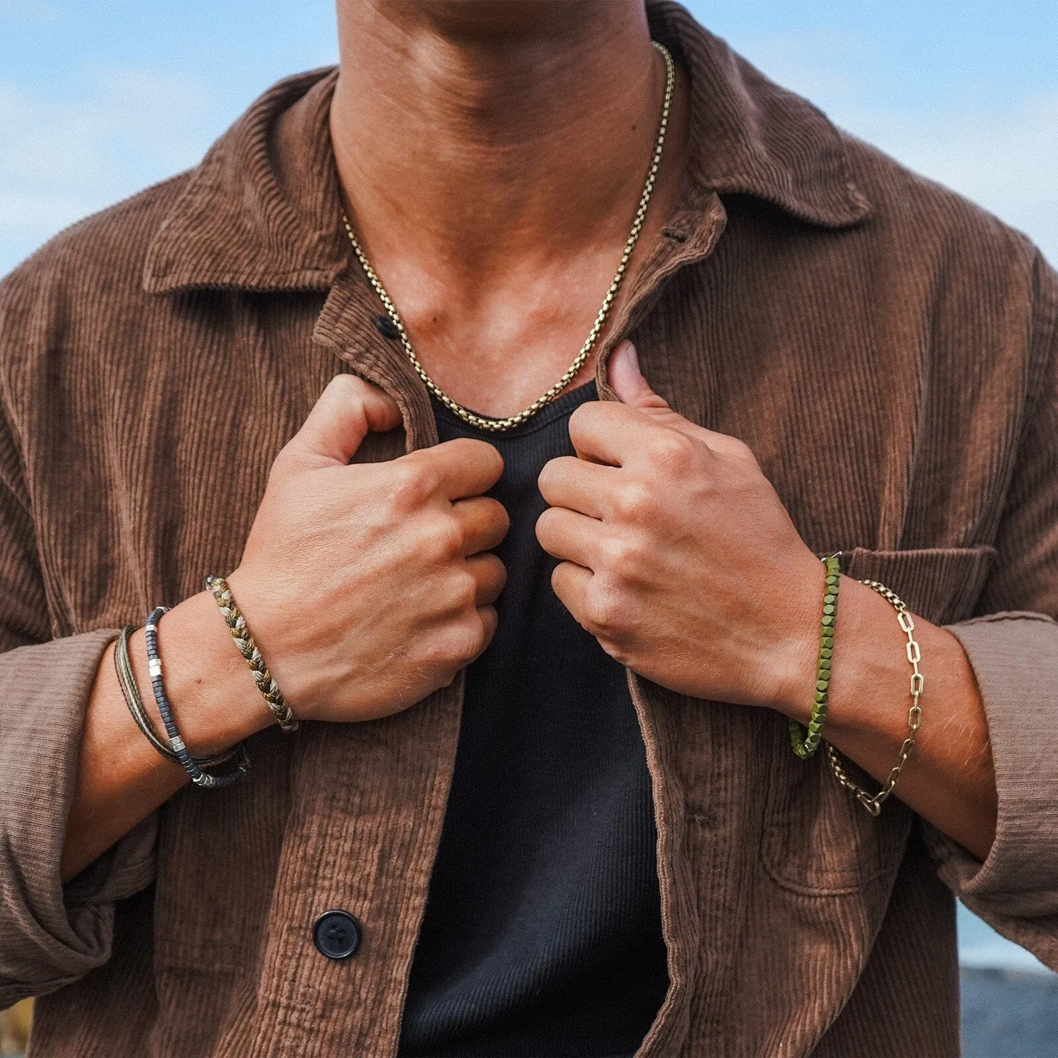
Q1. How long is the green beaded stretch bracelet at pixel x=822, y=666 at its longest point?
a. 35 mm
b. 17 mm
c. 73 mm
A1. c

Q2. I'd like the real length of the gold chain bracelet at pixel x=911, y=714, please.
a. 56 mm
b. 28 mm
c. 39 mm
d. 79 mm
A2. d

